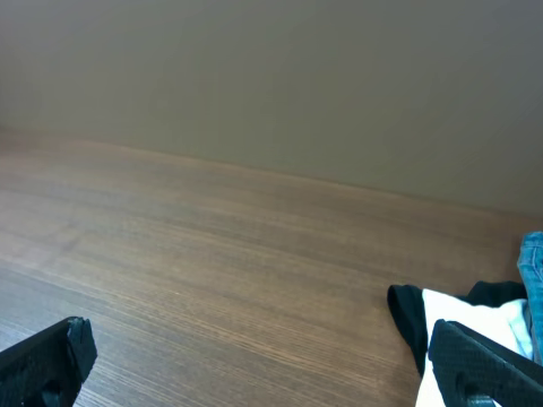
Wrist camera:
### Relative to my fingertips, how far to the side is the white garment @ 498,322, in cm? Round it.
20 centimetres right

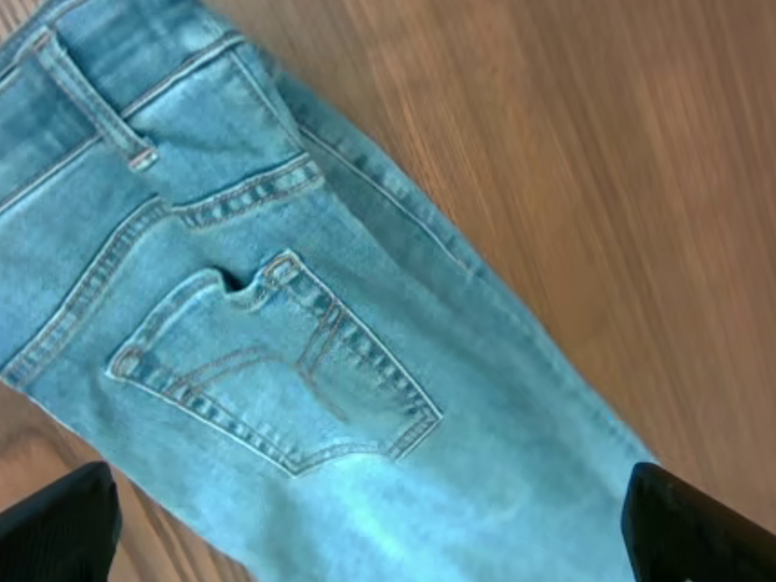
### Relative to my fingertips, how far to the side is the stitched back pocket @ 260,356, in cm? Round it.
6 centimetres left

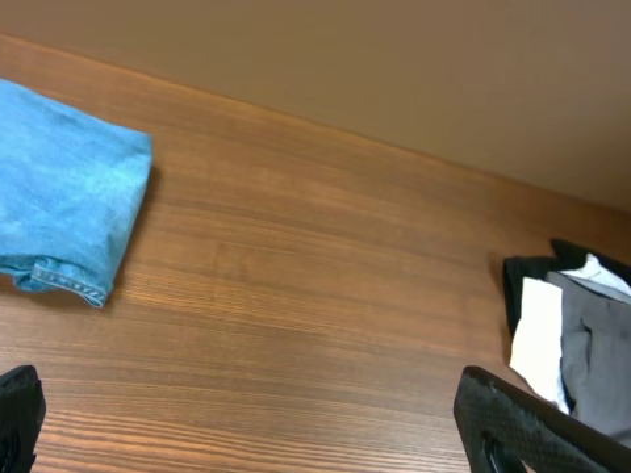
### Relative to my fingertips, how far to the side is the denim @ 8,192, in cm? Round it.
25 centimetres left

